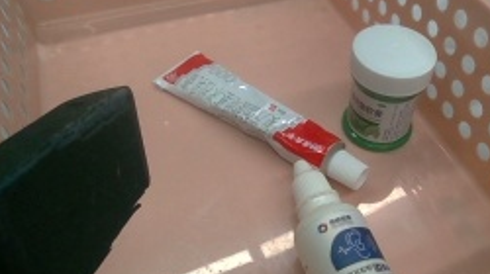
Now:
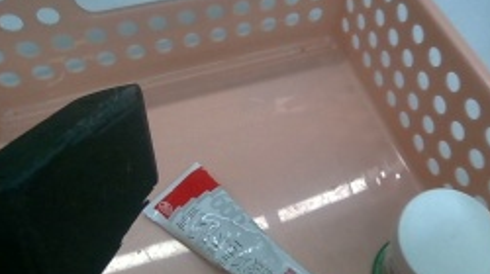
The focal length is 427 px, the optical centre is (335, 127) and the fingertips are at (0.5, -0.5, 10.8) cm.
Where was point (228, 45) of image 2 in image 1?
out of view
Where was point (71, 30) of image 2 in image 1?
out of view
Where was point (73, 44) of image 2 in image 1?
out of view
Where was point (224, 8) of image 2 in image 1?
out of view
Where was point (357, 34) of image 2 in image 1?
out of view
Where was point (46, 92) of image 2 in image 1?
[73, 8]
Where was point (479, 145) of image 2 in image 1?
out of view
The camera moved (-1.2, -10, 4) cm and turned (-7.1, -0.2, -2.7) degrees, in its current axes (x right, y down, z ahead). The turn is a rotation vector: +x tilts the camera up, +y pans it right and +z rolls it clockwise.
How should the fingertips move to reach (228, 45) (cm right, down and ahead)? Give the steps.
In image 1: out of view, so can't triangulate
Depth by eye: about 24.9 cm
Right of the camera = (x - centre x) * depth / focal length = (228 - 335) * 24.9 / 427 = -6.2 cm
Down from the camera = (y - centre y) * depth / focal length = (45 - 127) * 24.9 / 427 = -4.8 cm
Offset = (right, down, depth) - fingertips = (-6.2, -4.8, 24.9) - (0.5, -0.5, 10.8) = (-6.7, -4.3, 14.1) cm
Between the fingers? no
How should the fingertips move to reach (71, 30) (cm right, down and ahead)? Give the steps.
In image 1: out of view, so can't triangulate
Depth by eye: about 20.6 cm
Right of the camera: about -12.9 cm
Down from the camera: about -4.8 cm
Offset = (right, down, depth) - fingertips = (-12.9, -4.8, 20.6) - (0.5, -0.5, 10.8) = (-13.4, -4.3, 9.8) cm
Between the fingers? no
